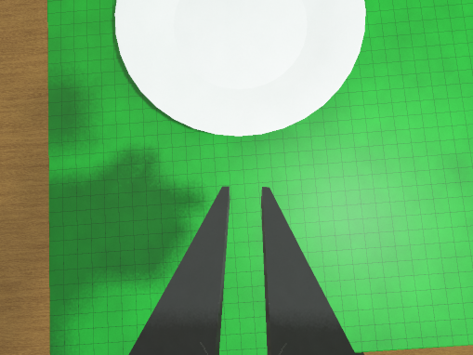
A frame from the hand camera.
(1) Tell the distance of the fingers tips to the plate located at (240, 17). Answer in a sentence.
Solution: The Euclidean distance from the gripper fingertips to the plate located at (240, 17) is 0.229 m.
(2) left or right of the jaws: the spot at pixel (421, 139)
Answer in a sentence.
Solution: With respect to the fingers, the spot at pixel (421, 139) is located on the right.
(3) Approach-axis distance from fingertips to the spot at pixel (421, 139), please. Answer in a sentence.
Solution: Counting only the direction the gripper points, the spot at pixel (421, 139) is ahead of the jaw tips by 0.144 m.
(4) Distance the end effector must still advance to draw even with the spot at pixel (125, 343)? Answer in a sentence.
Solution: Along the tool axis, the spot at pixel (125, 343) sits beyond the tool tip by 0.014 m.
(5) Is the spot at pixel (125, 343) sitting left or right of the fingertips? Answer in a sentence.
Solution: The spot at pixel (125, 343) lies to the gripper's left.
